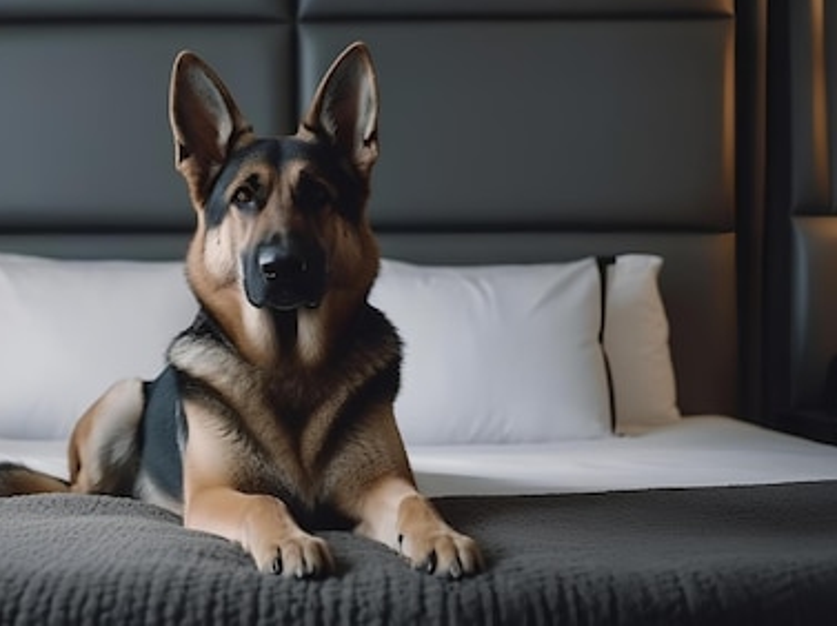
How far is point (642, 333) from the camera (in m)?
3.061
